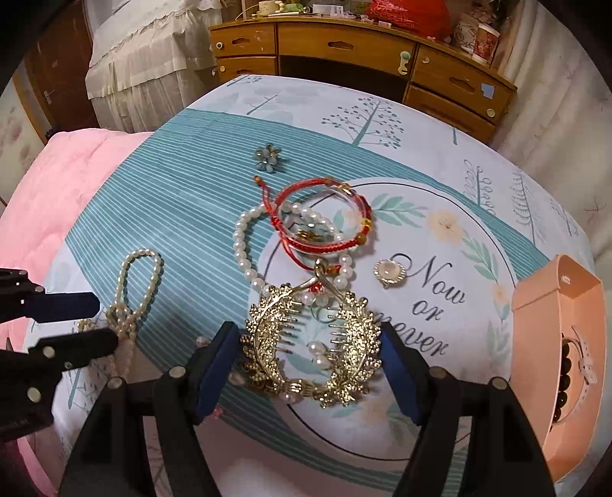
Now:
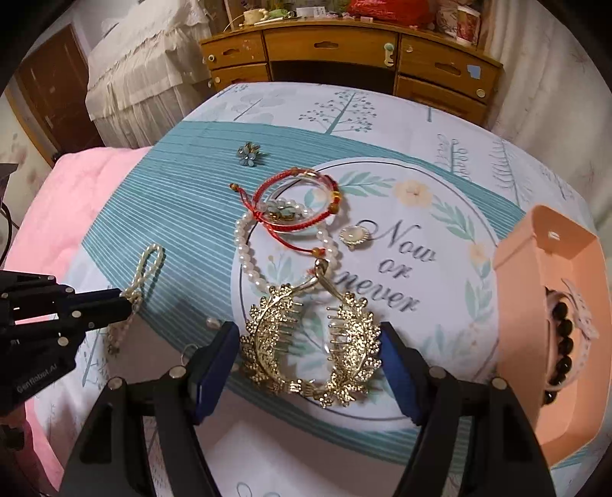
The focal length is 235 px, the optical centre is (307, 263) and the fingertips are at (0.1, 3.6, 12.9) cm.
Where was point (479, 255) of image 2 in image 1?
[501, 296]
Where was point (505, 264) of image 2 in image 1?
[524, 307]
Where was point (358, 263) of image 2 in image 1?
[392, 304]
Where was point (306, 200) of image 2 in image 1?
[336, 222]
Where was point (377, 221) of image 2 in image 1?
[411, 255]
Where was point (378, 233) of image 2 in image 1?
[413, 270]
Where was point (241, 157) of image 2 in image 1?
[258, 160]
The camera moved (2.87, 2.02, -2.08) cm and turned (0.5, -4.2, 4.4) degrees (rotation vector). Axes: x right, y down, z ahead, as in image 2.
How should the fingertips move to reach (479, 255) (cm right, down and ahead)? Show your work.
In image 1: (501, 296)
Lens distortion: too large to triangulate
Estimated depth ~ 13.9 cm
Right of the camera ~ 12.8 cm
Down from the camera ~ -0.6 cm
Offset = (right, down, depth) - fingertips = (12.8, -0.6, 13.9) - (0.1, 3.6, 12.9) = (12.7, -4.2, 1.0) cm
Between the fingers? no
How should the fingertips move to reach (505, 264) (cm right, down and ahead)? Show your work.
In image 1: (524, 307)
Lens distortion: too large to triangulate
Estimated depth ~ 12.0 cm
Right of the camera ~ 13.8 cm
Down from the camera ~ 0.1 cm
Offset = (right, down, depth) - fingertips = (13.8, 0.1, 12.0) - (0.1, 3.6, 12.9) = (13.7, -3.5, -0.9) cm
Between the fingers? no
